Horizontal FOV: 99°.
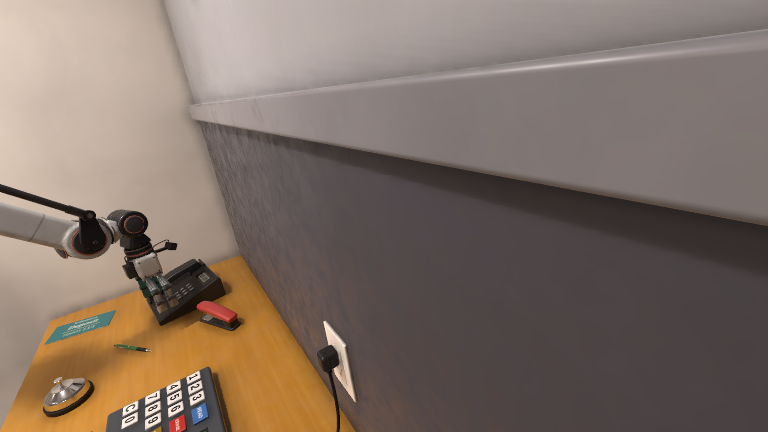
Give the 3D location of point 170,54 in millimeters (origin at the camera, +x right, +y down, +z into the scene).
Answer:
(-722, -546, 1106)

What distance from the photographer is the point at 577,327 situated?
6.50 inches

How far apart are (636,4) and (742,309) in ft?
0.364

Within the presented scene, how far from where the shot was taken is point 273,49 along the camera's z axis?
405 mm

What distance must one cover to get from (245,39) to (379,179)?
0.368 metres

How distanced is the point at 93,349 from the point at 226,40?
0.948m

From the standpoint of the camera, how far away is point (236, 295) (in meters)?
1.106

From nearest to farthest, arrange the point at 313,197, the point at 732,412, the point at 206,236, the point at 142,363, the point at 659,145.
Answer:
the point at 659,145 → the point at 732,412 → the point at 313,197 → the point at 142,363 → the point at 206,236

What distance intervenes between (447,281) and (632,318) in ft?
0.389

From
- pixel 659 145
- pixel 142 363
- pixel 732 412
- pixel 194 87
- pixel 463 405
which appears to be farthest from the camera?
pixel 194 87

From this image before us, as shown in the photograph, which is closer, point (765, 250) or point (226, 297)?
point (765, 250)

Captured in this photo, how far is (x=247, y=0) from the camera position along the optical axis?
42.9cm

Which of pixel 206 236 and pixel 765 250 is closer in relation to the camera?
pixel 765 250

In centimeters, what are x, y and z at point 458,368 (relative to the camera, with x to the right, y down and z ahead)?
(6.1, 12.4, 26.7)

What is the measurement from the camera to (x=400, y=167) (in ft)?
0.817

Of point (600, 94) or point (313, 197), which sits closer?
point (600, 94)

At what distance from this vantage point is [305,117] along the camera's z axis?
1.059ft

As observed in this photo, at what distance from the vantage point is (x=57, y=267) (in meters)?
1.079

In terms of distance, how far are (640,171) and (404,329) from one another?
0.859ft

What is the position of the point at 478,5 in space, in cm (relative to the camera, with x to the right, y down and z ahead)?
(4.7, -10.5, 16.3)

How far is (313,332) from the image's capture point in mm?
677

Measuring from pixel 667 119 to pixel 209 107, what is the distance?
88.8 cm

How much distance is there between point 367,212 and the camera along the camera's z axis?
1.037ft
